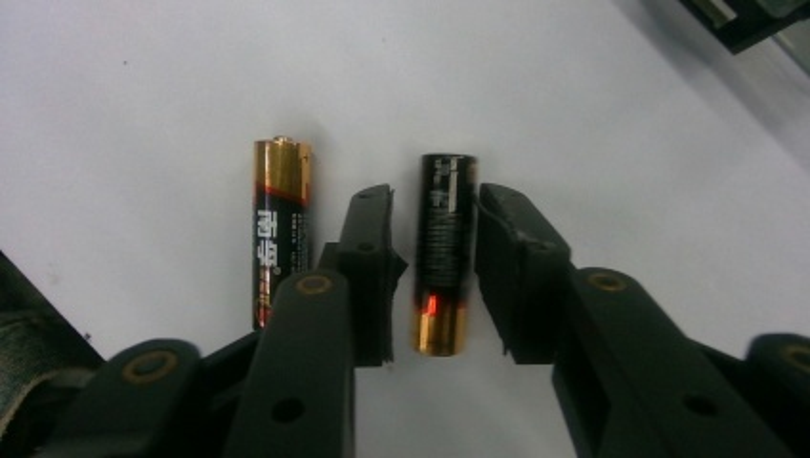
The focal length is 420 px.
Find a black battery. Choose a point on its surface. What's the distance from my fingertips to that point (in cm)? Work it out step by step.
Where the fingertips would meet: at (436, 260), depth ≈ 11.2 cm
Black battery: at (444, 254), depth ≈ 9.5 cm
Forward = object depth - fingertip depth = 9.5 - 11.2 = -1.7 cm
Right of the fingertips ≈ 0.0 cm
Down from the fingertips ≈ -0.3 cm
Straight-line distance = √(forward² + right² + down²) = √((-1.7)² + 0.0² + (-0.3)²) = 1.7 cm
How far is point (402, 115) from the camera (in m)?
0.110
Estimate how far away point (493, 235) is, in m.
0.084
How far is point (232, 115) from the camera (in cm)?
11.3
